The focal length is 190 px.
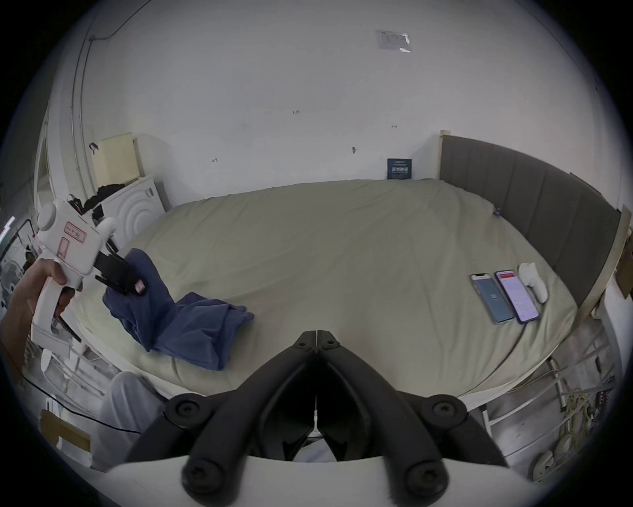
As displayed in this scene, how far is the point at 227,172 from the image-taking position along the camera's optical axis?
1.178m

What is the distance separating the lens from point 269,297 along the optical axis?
0.380 metres

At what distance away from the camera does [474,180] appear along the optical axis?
64.1cm

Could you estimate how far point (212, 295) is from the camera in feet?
1.292

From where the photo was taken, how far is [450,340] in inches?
9.76

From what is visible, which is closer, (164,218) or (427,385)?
(427,385)

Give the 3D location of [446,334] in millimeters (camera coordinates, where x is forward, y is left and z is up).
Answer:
(260, -230, -142)

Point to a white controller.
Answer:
[533,282]

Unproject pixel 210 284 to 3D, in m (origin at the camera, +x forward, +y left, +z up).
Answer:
(0.428, 0.274, -0.078)

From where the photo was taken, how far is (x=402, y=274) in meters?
0.393

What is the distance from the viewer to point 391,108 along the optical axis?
87.5 cm

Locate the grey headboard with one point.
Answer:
(534,209)

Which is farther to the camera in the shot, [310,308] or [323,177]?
[323,177]

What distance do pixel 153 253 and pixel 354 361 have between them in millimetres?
907

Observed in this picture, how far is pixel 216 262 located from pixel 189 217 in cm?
61.4

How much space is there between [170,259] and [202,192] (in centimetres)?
96.3

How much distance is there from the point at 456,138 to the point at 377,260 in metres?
0.960

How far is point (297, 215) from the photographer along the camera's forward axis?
700mm

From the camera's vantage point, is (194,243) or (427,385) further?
(194,243)
